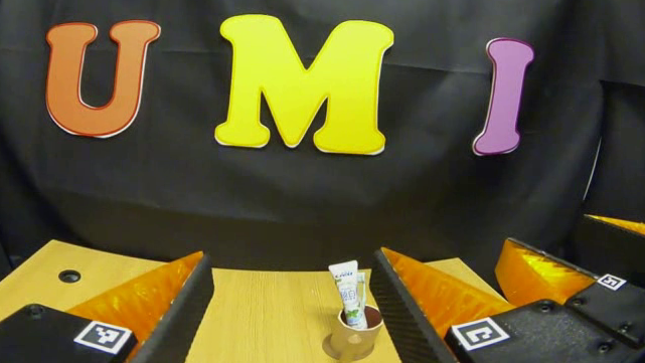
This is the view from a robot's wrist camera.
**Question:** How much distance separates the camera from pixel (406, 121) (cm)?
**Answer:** About 46.9 cm.

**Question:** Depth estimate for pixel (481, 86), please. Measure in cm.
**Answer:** About 46.2 cm.

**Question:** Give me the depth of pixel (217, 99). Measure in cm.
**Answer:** About 43.1 cm.

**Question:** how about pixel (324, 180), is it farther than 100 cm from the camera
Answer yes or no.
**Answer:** No.

